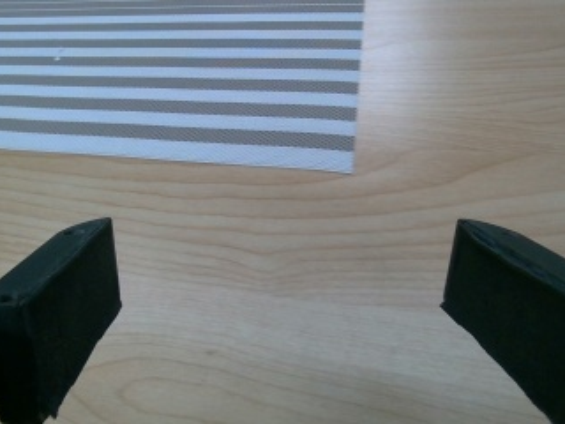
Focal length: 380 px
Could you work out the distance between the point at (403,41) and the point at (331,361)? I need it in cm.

Approx. 20.7 centimeters

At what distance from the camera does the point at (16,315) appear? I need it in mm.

Approx. 58 millimeters

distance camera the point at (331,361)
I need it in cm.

Approx. 14.3 centimeters

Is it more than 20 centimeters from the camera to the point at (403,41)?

Yes

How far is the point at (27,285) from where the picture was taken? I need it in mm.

Approx. 62 millimeters

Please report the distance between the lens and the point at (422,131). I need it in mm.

Approx. 207 millimeters

